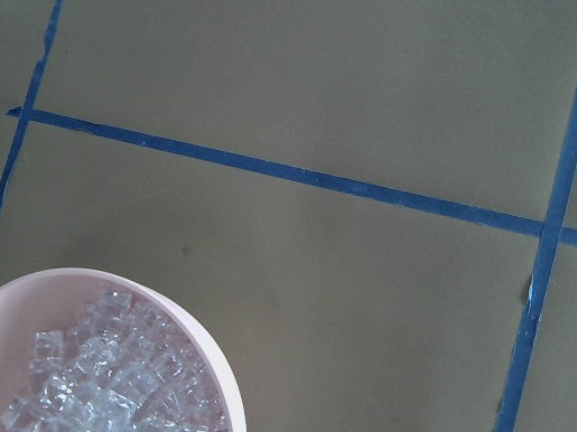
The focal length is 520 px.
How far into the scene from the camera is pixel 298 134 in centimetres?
36.9

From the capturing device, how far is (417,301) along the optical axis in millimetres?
338

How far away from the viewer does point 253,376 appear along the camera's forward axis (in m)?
0.356

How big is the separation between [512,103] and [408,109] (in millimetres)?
66

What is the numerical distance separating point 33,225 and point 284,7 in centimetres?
26.0

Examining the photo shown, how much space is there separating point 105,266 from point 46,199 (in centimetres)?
7.8

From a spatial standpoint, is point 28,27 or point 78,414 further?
point 28,27

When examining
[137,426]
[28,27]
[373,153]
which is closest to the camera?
[137,426]

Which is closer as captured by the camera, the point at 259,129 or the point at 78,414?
the point at 78,414

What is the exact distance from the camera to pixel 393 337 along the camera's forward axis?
33.9 centimetres

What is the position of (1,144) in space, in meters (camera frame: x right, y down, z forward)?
(-0.239, -0.059, 0.426)

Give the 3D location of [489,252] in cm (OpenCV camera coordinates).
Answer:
(12.7, 2.3, 33.1)

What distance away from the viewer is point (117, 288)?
31.3cm

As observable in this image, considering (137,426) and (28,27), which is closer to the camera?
(137,426)

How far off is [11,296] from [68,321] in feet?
0.165

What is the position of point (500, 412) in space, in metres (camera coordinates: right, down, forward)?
(0.129, 0.120, 0.320)

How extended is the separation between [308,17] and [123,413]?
0.980 feet

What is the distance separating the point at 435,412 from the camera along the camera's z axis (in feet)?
1.075

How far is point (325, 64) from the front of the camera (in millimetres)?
370

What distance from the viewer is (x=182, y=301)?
0.374 meters

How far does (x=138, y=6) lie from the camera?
16.19 inches

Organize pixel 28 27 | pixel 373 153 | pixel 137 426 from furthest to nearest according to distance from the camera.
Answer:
pixel 28 27 → pixel 373 153 → pixel 137 426

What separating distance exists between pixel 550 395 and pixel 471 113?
0.182m
